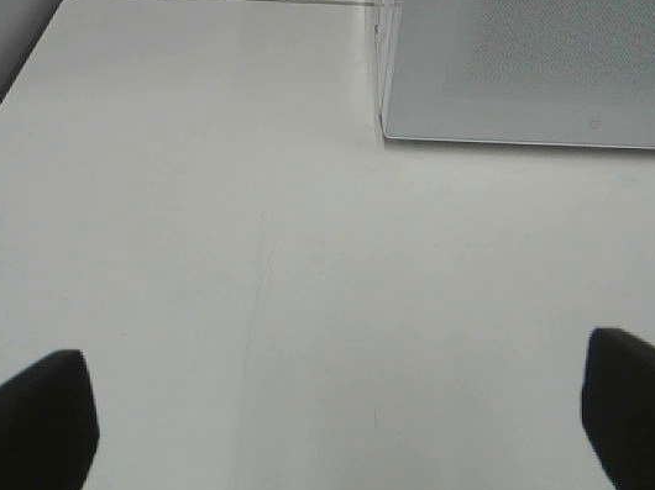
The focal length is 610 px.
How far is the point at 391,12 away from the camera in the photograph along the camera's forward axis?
0.466 metres

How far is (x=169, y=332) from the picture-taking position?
41.2 centimetres

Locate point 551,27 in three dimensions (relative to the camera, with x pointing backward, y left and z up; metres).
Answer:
(-0.441, -0.164, 0.159)

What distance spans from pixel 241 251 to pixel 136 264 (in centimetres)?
7.6

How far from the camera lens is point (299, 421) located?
373mm

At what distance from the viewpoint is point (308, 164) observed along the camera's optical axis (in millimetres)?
522

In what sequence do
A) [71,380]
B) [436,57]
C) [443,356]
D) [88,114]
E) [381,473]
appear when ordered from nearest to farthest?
[71,380]
[381,473]
[443,356]
[436,57]
[88,114]

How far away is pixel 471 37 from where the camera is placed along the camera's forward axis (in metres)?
0.449

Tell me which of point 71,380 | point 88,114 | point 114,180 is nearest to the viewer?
point 71,380

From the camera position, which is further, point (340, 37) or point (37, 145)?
point (340, 37)

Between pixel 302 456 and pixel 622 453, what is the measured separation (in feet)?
0.898

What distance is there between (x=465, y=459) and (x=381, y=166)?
256mm

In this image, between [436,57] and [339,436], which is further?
[436,57]

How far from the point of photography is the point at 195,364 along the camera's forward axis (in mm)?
397

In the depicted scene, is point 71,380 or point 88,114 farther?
point 88,114

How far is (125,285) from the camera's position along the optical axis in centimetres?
43.7

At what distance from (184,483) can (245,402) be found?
2.20 inches

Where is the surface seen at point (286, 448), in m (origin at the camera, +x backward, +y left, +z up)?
(-0.362, 0.024, -0.120)

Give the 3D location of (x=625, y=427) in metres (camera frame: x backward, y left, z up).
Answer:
(-0.107, -0.052, -0.032)

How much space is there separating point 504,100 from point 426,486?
0.304m

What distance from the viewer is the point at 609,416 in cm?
11.2

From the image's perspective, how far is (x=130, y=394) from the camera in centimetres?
38.4

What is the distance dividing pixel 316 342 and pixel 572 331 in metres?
0.175
